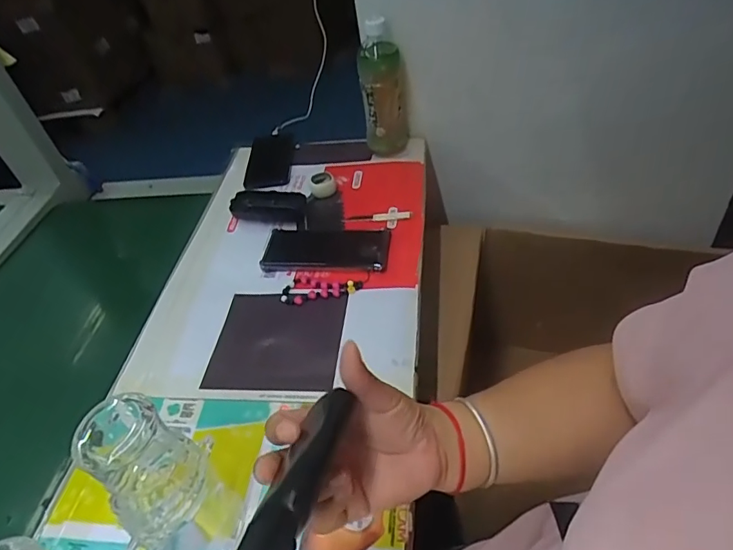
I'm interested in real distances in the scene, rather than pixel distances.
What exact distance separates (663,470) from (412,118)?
0.70 meters

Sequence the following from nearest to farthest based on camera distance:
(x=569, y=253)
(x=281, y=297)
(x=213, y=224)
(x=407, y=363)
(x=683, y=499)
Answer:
1. (x=683, y=499)
2. (x=407, y=363)
3. (x=281, y=297)
4. (x=213, y=224)
5. (x=569, y=253)

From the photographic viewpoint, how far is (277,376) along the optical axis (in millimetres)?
561

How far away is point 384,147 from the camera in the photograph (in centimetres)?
82.6

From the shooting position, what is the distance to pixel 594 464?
39.1 centimetres

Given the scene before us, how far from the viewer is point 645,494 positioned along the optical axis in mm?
263

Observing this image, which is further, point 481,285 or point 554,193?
point 554,193

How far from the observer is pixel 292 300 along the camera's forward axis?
623mm

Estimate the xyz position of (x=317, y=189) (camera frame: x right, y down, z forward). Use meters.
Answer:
(-0.073, -0.127, 0.759)

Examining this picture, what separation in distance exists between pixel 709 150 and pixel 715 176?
0.243 feet

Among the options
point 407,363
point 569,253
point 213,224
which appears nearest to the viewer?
point 407,363

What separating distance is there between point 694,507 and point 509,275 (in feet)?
2.25

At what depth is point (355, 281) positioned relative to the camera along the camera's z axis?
0.64 meters

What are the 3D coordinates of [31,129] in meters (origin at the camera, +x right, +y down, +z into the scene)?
(-0.559, -0.243, 0.849)

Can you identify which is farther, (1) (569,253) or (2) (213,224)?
(1) (569,253)

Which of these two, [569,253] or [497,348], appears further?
[497,348]

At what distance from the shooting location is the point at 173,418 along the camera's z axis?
52.9 centimetres

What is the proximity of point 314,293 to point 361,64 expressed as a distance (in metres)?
0.34

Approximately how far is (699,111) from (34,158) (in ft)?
3.73

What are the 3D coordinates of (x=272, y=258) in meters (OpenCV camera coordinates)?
(-0.125, -0.022, 0.679)

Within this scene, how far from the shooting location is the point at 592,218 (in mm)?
1054

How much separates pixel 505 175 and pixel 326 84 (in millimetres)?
395

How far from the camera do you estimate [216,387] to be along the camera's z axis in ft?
1.80
